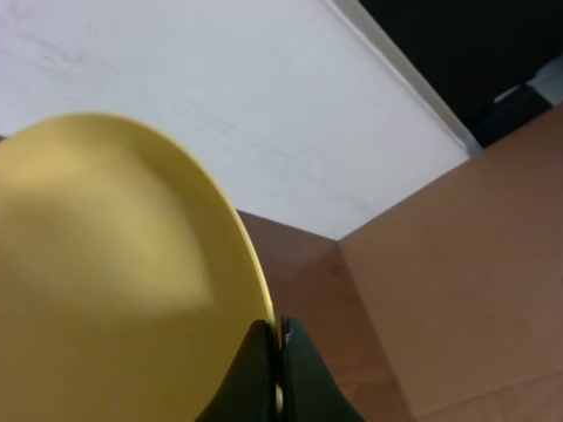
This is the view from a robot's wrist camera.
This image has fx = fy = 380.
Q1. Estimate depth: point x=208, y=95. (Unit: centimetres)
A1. 48.5

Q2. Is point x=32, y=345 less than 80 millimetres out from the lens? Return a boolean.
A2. False

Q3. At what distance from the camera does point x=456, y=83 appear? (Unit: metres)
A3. 0.720

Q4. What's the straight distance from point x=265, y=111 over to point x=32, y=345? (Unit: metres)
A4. 0.449

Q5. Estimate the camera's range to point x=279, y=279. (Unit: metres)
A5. 0.701

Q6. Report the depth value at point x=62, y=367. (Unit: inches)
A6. 5.5

